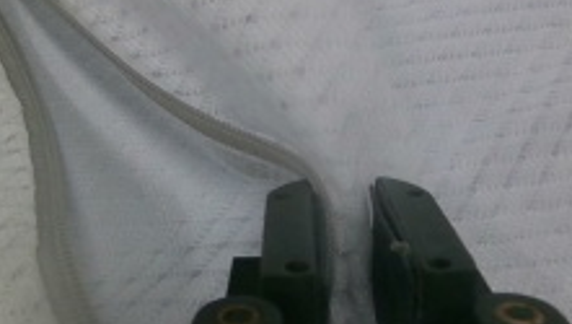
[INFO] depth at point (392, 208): 0.088 m.
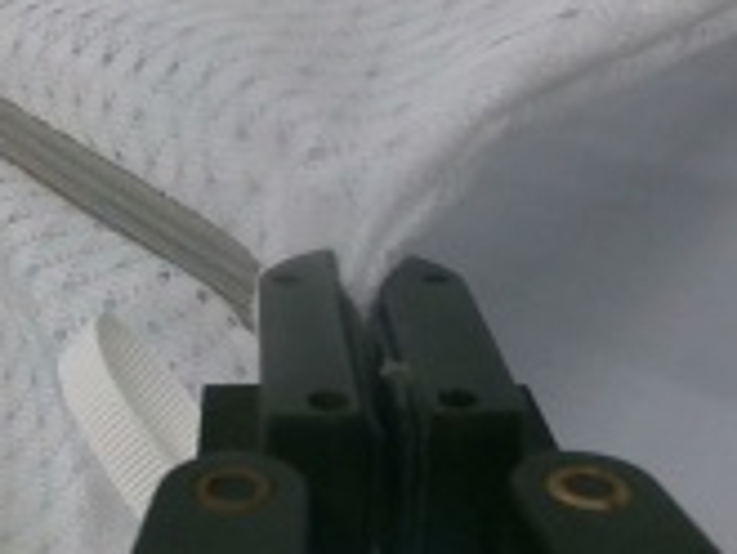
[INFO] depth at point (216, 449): 0.082 m.
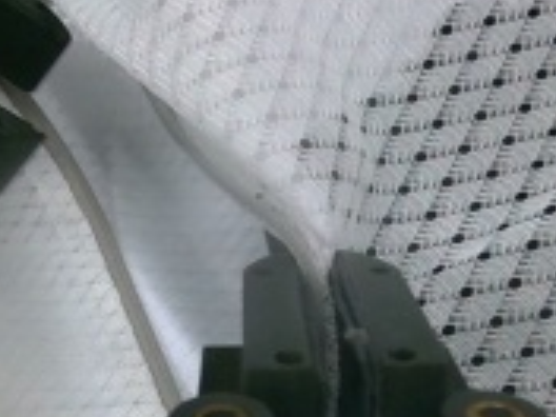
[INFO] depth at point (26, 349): 0.206 m.
